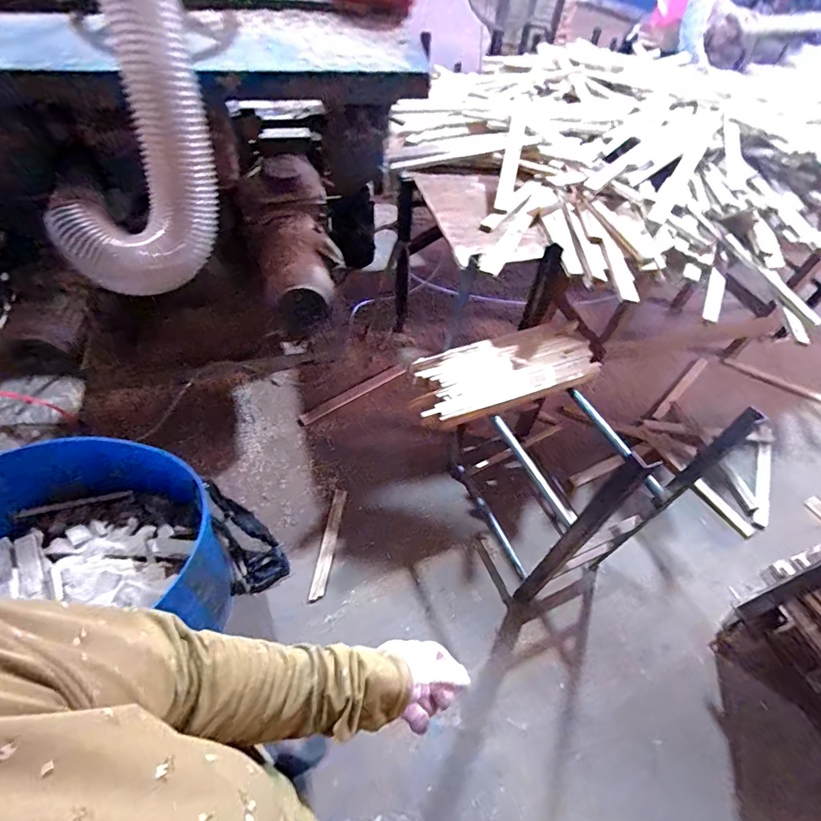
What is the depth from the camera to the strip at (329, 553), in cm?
139.1
